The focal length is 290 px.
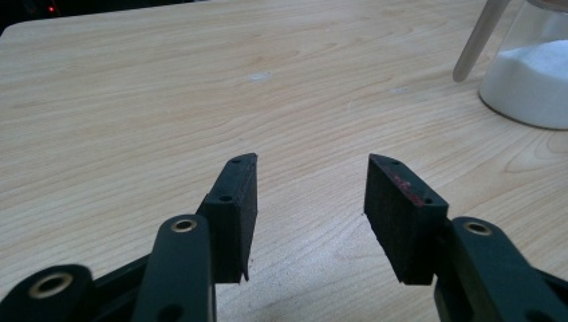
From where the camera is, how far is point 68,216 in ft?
0.509

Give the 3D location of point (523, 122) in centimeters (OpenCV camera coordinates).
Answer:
(18.1, -2.9, 21.9)

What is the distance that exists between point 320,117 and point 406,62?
0.140 meters

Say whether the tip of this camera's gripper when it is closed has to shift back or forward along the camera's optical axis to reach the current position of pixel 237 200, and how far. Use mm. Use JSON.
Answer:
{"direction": "back", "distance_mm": 40}

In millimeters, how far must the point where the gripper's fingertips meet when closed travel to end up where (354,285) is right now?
55

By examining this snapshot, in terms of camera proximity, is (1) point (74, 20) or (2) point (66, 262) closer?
(2) point (66, 262)

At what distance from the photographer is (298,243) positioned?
0.145m

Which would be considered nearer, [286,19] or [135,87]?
[135,87]

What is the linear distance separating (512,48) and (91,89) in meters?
0.339

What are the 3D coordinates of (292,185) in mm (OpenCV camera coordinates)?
(5, 14, 173)

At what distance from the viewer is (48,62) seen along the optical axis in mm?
290

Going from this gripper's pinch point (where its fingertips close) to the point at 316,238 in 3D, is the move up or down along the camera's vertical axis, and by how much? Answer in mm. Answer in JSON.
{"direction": "down", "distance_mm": 31}

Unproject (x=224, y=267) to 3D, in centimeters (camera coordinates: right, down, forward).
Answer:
(-1.6, 2.8, 7.7)

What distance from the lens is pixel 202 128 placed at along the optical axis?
0.700 ft

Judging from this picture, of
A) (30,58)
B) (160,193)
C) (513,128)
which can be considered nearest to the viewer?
(160,193)

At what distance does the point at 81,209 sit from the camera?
0.520ft

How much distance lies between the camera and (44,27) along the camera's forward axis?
36.1 centimetres

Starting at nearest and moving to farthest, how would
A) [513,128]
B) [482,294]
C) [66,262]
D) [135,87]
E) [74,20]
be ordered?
[482,294]
[66,262]
[513,128]
[135,87]
[74,20]

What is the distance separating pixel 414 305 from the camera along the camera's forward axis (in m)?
0.123

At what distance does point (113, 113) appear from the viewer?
22.7 cm

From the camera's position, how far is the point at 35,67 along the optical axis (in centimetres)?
28.1

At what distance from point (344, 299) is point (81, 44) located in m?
0.375

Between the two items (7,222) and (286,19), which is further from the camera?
(286,19)

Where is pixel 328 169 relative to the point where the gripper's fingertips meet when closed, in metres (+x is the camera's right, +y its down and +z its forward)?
(0.018, -0.002, 0.069)

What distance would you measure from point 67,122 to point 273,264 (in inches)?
7.64

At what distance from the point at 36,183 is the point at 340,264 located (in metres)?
0.182

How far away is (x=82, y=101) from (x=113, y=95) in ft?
0.077
